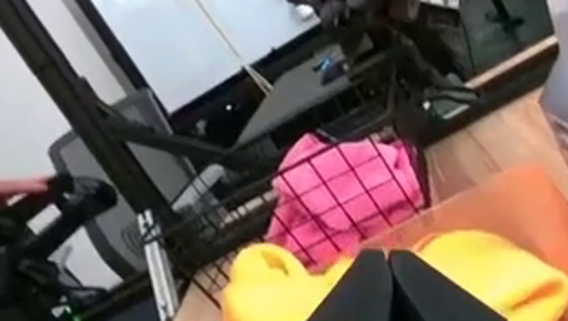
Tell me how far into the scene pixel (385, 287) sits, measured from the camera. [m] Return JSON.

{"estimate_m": 0.086}

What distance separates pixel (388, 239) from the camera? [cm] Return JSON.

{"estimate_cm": 43.1}

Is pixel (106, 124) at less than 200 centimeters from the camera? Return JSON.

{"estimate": true}

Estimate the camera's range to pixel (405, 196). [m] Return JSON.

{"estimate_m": 0.555}

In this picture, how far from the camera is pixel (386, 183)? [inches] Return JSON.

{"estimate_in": 21.7}

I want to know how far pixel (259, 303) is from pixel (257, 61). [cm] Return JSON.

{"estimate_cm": 382.6}

